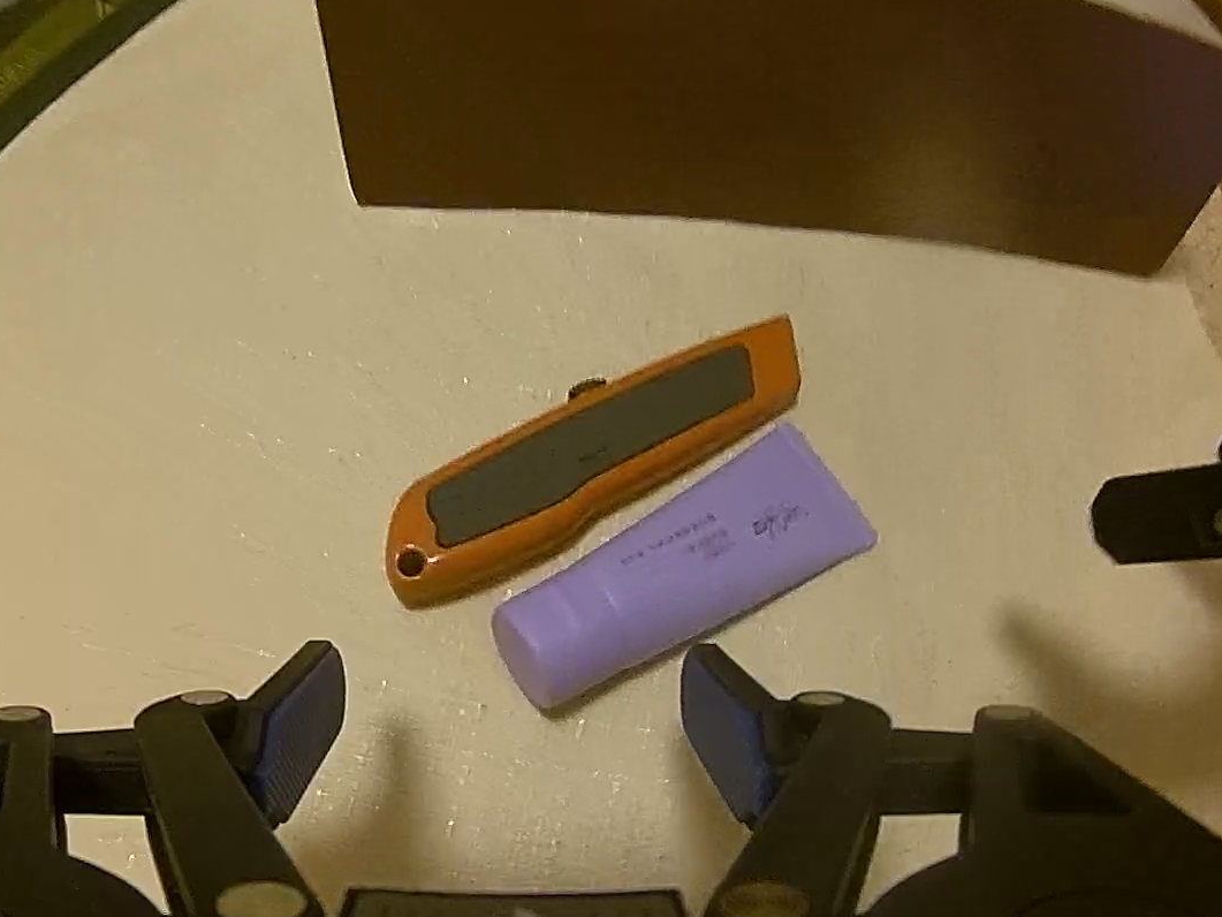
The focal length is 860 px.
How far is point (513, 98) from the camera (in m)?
0.26
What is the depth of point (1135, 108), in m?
0.22
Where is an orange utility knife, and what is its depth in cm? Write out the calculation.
Location: (524, 494)
Opposite edges: (563, 406), (620, 503)
Size in pixels = sqrt((620 - 563)**2 + (503 - 406)**2) = 113 px
Real size ~ 3.1 cm
Depth = focal length * real size / size in pixels = 860 * 3.1 / 113 = 23.6 cm
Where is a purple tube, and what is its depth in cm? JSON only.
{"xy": [767, 521], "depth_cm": 21.2}
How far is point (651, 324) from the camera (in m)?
0.28
